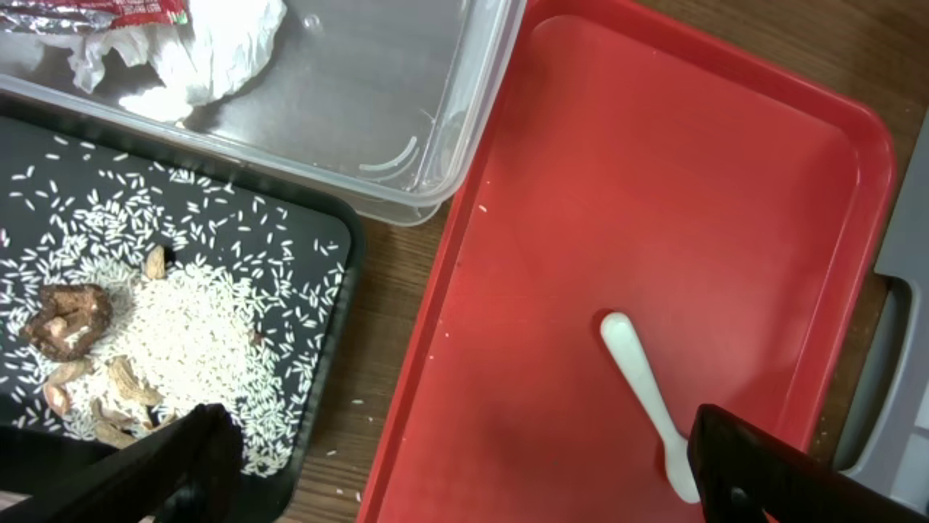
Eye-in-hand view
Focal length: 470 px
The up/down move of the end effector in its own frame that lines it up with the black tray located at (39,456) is 13.5 centimetres down.
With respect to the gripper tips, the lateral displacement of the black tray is 23.3 centimetres to the left.
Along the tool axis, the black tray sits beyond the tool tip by 11.1 centimetres.
